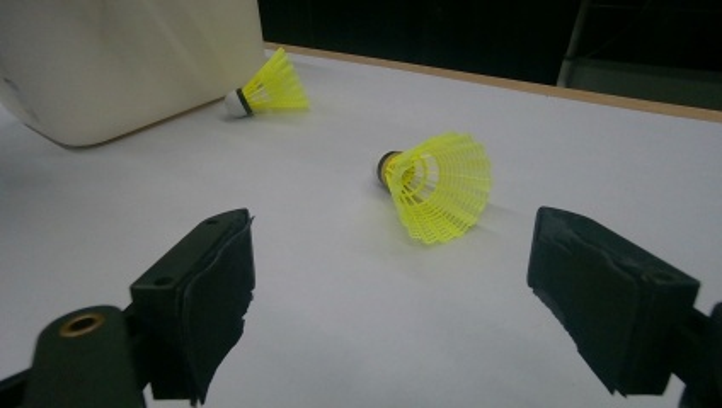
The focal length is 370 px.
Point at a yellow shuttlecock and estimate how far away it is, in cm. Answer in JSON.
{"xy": [435, 175], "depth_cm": 25.5}
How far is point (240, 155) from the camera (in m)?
0.315
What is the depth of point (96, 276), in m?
0.204
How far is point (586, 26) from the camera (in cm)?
140.8
